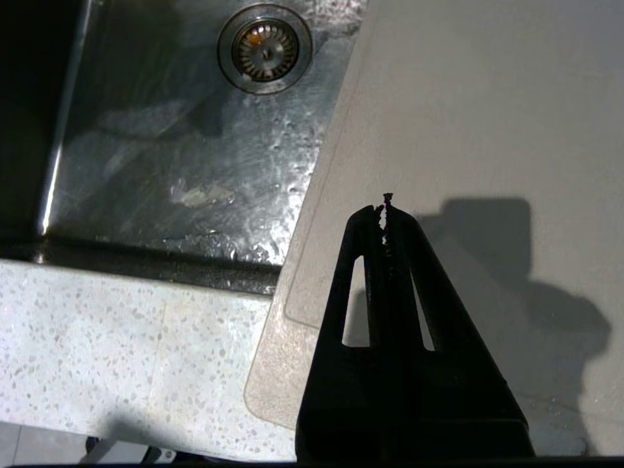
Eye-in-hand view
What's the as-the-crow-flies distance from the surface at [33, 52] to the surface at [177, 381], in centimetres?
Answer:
39.0 centimetres
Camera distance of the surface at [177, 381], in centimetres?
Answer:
25.3 centimetres
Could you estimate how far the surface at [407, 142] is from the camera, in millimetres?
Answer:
248 millimetres
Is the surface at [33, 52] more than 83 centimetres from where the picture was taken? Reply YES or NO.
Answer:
NO
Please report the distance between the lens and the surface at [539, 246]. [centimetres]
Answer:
23.3 centimetres
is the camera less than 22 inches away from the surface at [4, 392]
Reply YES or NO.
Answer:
YES
